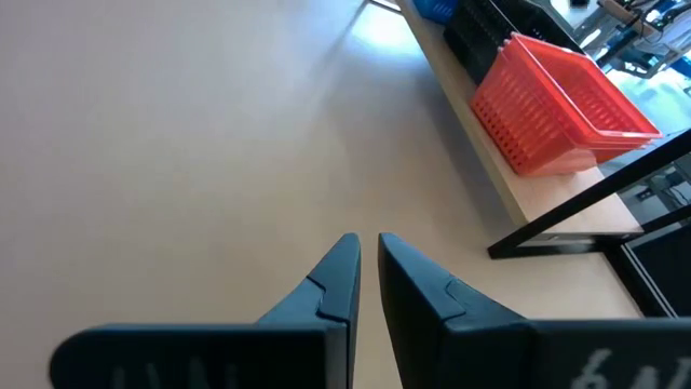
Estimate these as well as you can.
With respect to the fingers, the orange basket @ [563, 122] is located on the right.
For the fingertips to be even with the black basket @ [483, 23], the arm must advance 0.281 metres.
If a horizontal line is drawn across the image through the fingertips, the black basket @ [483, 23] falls above it.
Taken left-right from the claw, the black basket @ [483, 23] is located 0.120 metres right.
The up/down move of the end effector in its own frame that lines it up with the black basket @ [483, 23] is 0.093 metres up.
